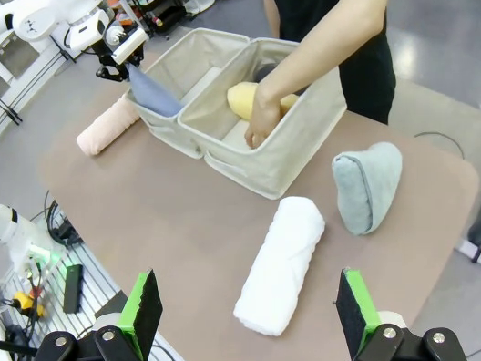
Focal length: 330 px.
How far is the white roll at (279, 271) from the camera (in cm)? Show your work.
Physical span ≈ 21.9 cm
Edges: (255, 330), (310, 199)
Span in the image = √((310 - 255)² + (330 - 199)²) = 142 px
Depth = focal length · physical span / span in the image = 330 · 21.9 / 142 = 50.9 cm
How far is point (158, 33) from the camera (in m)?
2.993
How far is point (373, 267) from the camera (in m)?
0.504
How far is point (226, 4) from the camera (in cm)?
299.2
